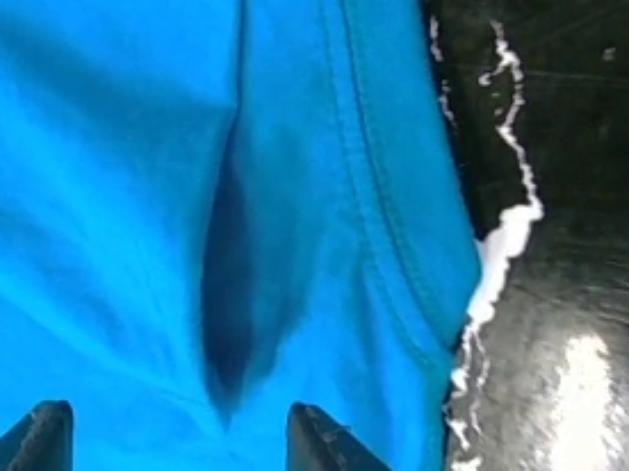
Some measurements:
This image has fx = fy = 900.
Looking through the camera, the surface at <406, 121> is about 18cm away.
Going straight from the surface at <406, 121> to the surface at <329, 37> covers 2cm.
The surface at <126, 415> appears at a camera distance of 23cm.
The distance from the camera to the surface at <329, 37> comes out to 19cm.
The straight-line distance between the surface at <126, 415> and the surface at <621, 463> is 12cm.
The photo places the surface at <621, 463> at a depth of 20cm.
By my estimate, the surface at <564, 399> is 20cm from the camera.
